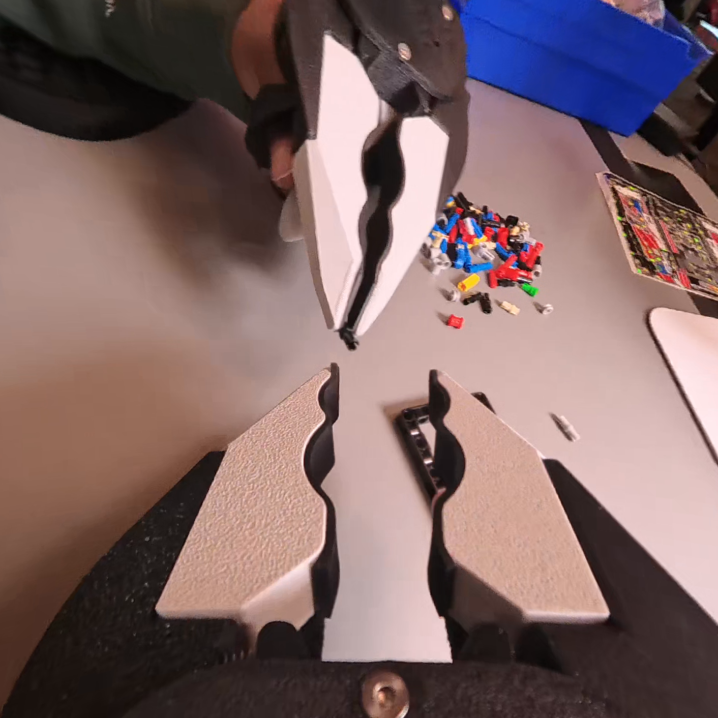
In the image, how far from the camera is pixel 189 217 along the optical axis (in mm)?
257

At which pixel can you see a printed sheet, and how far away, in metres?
(682,249), 0.425 metres

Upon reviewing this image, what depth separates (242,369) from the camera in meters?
0.20

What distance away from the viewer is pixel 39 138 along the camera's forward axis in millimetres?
262

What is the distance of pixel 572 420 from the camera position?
242mm

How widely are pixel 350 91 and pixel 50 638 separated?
18.0 centimetres

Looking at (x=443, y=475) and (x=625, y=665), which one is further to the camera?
(x=443, y=475)

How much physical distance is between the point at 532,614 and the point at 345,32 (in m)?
0.20

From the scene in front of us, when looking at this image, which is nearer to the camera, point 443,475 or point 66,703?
point 66,703

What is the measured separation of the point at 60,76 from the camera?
26.9cm

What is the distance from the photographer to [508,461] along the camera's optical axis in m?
0.09

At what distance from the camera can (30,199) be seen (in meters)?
0.23

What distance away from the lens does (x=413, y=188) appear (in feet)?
0.59

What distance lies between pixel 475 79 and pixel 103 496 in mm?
575

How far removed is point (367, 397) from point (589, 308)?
21.3 cm

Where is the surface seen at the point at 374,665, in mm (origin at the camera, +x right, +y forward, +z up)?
(2, 48, -40)

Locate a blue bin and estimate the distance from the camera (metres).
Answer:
(565, 38), 0.477 metres

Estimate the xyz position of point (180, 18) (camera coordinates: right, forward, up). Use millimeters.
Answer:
(-86, 234, 164)
